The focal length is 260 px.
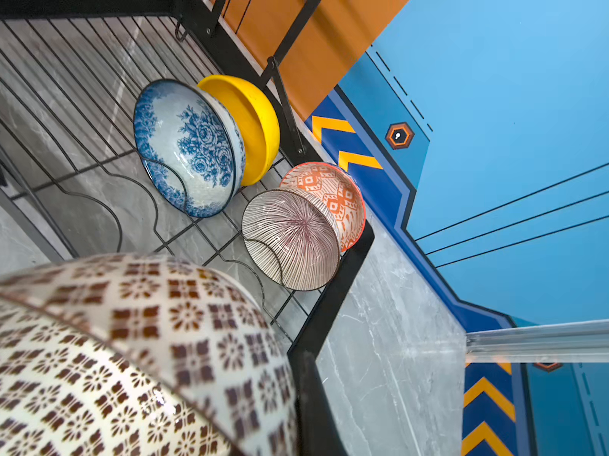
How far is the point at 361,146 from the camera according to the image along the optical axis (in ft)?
1.605

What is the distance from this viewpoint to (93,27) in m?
0.286

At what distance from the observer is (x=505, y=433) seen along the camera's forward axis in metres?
0.466

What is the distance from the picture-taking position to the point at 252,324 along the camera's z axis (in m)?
0.072

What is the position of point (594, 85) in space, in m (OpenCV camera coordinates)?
(0.345, -0.159, 0.317)

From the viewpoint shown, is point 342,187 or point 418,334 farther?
point 418,334

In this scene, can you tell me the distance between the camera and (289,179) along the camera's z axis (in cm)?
32.4

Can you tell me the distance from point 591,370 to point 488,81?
477 mm

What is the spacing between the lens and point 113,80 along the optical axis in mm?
281

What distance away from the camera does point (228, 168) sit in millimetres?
269

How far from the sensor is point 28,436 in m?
0.094

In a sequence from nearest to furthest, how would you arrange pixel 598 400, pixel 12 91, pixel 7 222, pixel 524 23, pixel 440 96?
1. pixel 7 222
2. pixel 12 91
3. pixel 524 23
4. pixel 440 96
5. pixel 598 400

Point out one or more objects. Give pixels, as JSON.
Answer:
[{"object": "bowl", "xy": [103, 355]}]

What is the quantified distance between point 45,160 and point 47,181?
0.064 feet

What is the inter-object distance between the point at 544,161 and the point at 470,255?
0.191 m

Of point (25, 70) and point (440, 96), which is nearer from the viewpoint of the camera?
point (25, 70)

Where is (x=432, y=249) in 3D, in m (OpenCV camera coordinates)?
(0.261, 0.040, 0.538)

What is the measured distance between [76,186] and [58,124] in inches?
2.49
